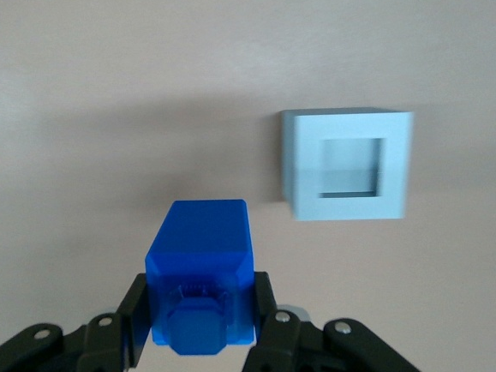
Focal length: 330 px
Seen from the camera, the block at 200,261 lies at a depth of 14 centimeters.
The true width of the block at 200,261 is 4 centimeters.
